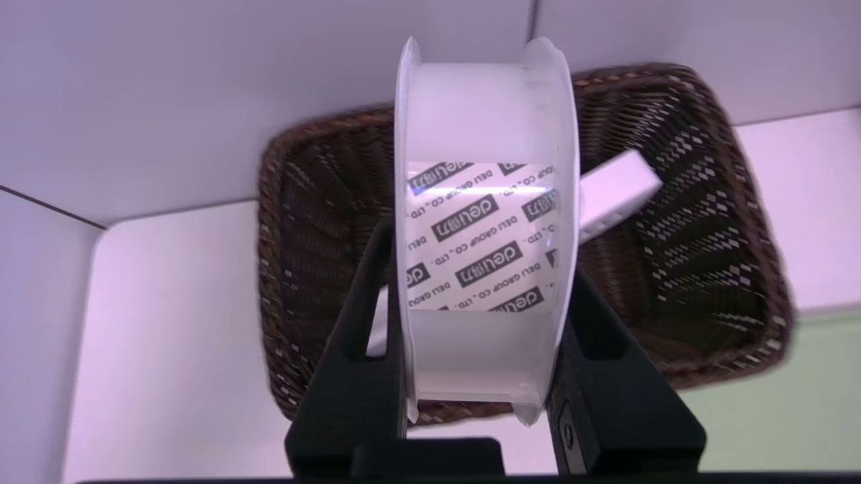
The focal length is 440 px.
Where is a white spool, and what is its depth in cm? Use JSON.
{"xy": [482, 113], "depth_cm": 9.0}
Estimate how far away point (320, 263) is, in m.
0.321
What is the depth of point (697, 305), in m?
0.288
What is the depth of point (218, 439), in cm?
34.5
